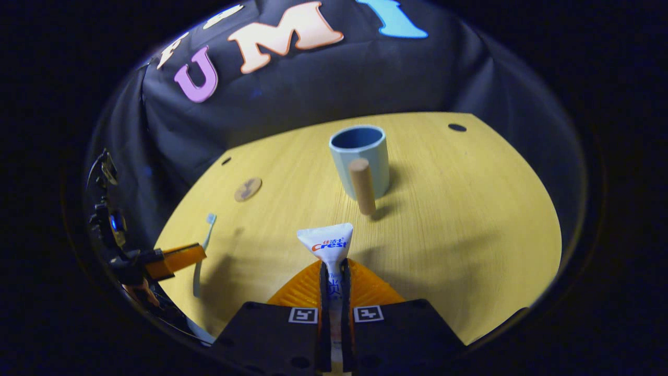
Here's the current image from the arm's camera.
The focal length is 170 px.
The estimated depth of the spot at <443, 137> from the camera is 314 mm.
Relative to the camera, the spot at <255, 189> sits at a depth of 345 mm.
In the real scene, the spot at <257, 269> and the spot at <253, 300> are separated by 56 mm, point to point.
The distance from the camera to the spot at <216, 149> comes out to 627 mm.
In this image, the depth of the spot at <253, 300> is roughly 164 mm.
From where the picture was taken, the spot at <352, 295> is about 84 mm away.
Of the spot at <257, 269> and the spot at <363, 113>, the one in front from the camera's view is the spot at <257, 269>.
